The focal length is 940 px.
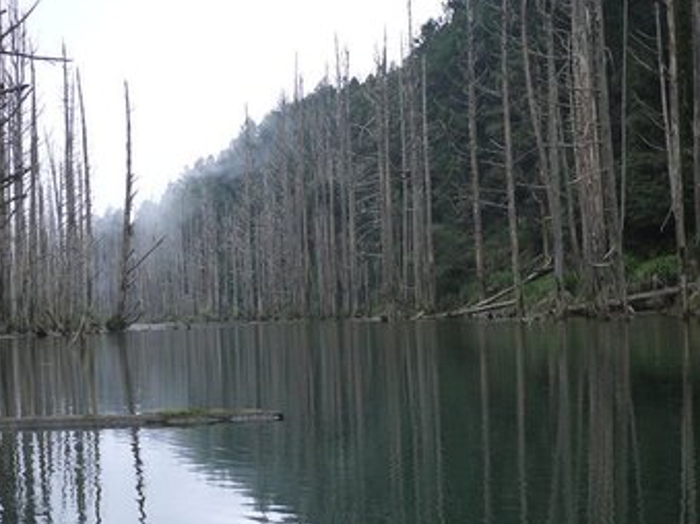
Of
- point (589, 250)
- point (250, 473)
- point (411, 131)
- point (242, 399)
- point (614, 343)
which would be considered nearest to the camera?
point (250, 473)

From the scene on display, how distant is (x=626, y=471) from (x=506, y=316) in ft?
79.9

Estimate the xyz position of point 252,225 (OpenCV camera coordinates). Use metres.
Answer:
(-6.86, -2.53, 65.91)

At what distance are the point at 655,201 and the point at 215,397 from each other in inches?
816

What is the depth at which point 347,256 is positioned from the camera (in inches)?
1911

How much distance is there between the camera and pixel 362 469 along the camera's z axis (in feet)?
14.7

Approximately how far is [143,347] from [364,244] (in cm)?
3502

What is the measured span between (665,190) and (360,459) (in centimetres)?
2325

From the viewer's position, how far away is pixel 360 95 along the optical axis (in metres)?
57.0

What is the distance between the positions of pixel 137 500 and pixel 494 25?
127ft

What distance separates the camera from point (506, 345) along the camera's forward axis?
1455 cm

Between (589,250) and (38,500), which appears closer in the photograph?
(38,500)

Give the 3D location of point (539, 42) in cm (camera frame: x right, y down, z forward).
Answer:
(680, -792, 3494)

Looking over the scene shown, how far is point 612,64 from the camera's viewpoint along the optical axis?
30671 mm

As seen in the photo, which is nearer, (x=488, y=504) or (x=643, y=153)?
(x=488, y=504)

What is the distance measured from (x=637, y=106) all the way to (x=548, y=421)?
84.8 feet

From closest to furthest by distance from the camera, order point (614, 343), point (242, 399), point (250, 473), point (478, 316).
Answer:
point (250, 473)
point (242, 399)
point (614, 343)
point (478, 316)

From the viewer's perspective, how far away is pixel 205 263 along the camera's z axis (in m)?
69.2

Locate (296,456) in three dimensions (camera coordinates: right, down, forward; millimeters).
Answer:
(-281, 1018, 4863)

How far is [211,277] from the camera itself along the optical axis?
69129 millimetres

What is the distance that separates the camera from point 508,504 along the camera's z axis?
3.60 meters

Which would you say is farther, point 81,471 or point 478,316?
point 478,316

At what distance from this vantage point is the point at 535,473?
4.17 meters
